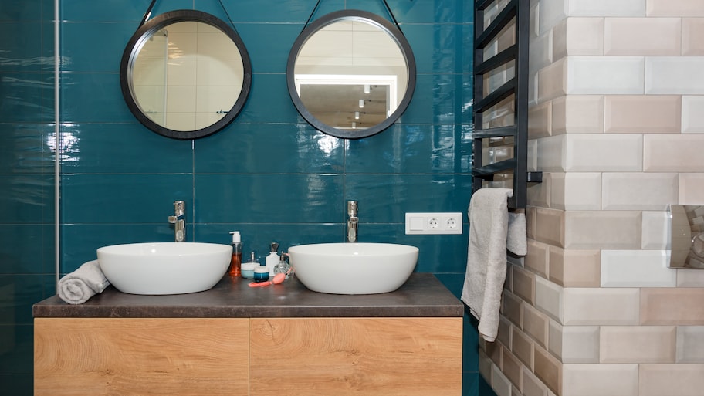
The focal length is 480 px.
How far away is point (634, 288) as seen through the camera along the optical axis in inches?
52.4

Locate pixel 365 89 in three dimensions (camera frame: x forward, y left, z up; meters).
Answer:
(2.05, -0.06, 0.47)

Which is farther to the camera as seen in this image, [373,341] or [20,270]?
[20,270]

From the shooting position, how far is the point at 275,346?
4.84 feet

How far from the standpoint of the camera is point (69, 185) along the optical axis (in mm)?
2029

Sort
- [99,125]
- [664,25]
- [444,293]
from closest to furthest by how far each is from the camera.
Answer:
[664,25] < [444,293] < [99,125]

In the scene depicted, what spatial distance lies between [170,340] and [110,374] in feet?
0.69

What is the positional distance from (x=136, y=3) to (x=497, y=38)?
1.51m

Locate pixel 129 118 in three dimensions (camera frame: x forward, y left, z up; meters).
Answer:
(2.04, 0.95, 0.34)

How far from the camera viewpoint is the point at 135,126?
6.68 ft

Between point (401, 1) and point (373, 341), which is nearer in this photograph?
point (373, 341)

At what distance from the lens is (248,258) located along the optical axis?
204cm

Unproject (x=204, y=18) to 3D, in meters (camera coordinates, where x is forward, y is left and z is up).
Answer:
(2.02, 0.62, 0.76)

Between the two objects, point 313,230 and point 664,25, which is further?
point 313,230

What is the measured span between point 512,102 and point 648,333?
0.87 metres

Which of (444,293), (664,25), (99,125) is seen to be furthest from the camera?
(99,125)

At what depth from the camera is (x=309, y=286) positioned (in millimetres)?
1629

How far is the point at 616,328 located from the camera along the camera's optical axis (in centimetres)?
134

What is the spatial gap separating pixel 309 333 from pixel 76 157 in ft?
4.30

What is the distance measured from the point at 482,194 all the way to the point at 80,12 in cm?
182

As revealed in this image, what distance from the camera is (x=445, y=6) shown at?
207 cm

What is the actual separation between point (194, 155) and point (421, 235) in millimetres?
1036

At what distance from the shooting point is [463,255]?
6.81 feet
